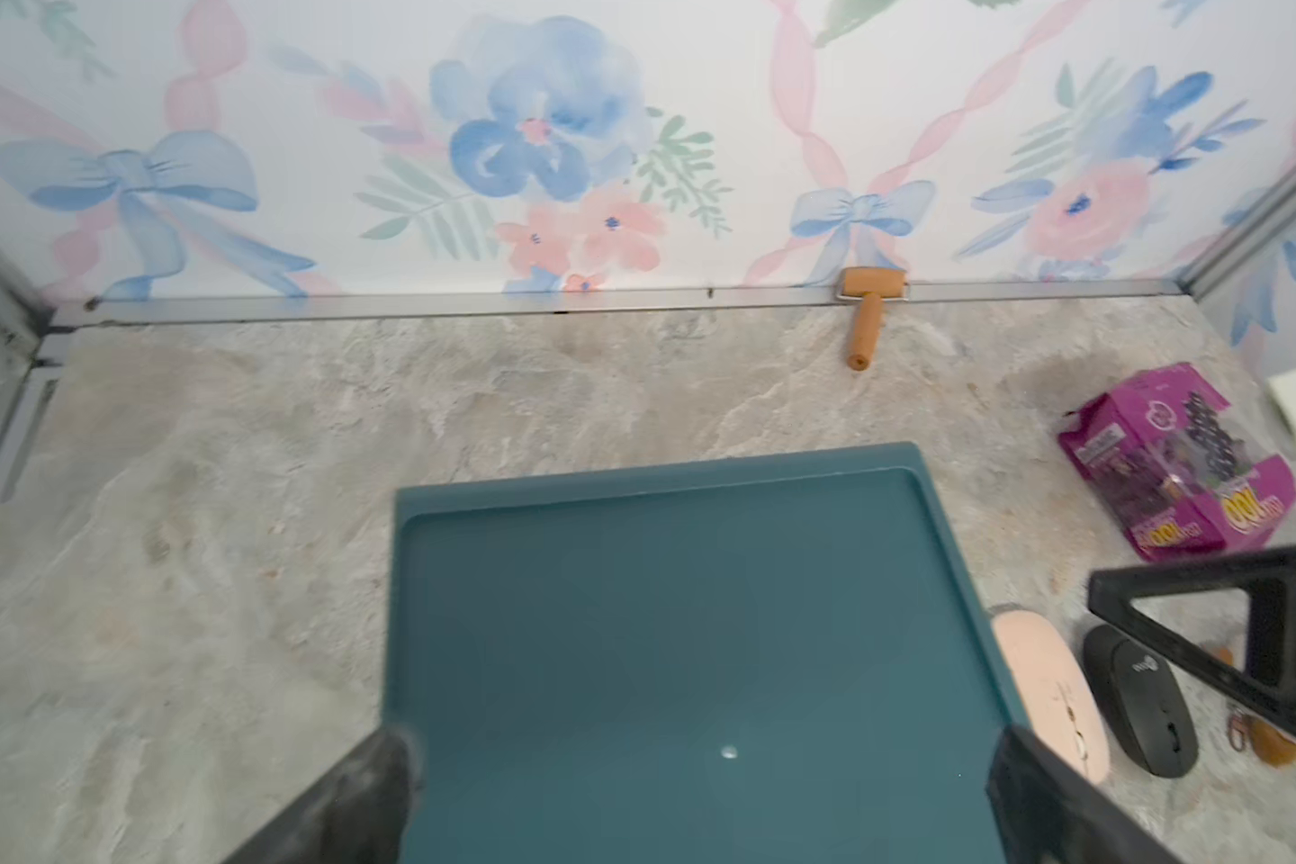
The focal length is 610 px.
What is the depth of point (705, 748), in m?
0.180
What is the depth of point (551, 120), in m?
0.442
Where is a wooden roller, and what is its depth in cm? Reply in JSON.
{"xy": [869, 283], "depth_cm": 60.7}
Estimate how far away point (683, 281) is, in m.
0.594
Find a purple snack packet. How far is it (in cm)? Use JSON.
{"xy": [1199, 493], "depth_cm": 48.3}
